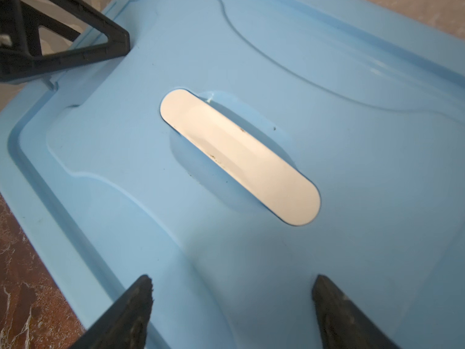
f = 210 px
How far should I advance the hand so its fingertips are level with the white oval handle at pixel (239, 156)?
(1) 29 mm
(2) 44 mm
(2)
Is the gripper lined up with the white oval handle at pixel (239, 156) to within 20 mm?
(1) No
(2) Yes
(1)
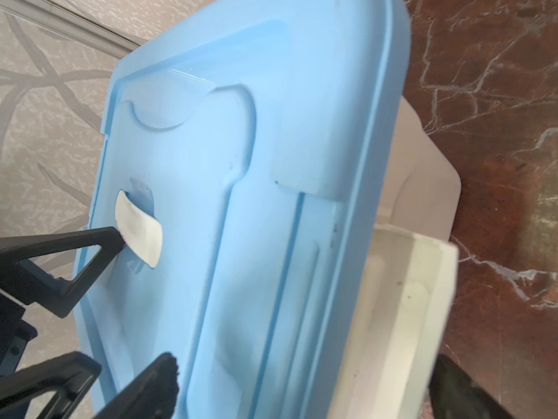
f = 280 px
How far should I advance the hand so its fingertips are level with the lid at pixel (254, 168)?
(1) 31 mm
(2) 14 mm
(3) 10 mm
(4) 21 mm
(1)
